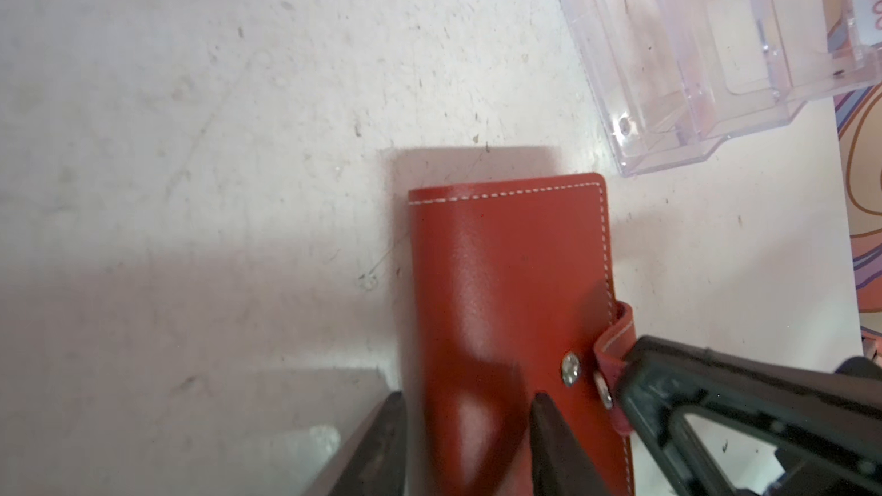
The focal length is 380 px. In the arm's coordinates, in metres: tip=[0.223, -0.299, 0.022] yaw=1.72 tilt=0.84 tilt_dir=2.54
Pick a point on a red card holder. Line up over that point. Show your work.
Red card holder: pixel (516, 304)
Where the gripper would land: (464, 421)
Offset right in the image: about 0.013 m
Offset up in the image: about 0.025 m
Image right, in the arm's axes = (cos(yaw), sin(yaw)) = (cos(1.72), sin(1.72)) = (-0.149, 0.989)
Image up, in the arm's axes = (-sin(yaw), cos(yaw)) = (-0.989, -0.149)
Move = offset right * image right + offset up * image up = 0.013 * (-0.149, 0.989) + 0.025 * (-0.989, -0.149) = (-0.027, 0.009) m
Target = tip + move = (0.223, -0.299) + (-0.027, 0.009) = (0.196, -0.290) m
Distance to move = sqrt((-0.027)^2 + 0.009^2) = 0.028 m
Lined up already (within 0.02 m)? 0.028 >= 0.02, so no
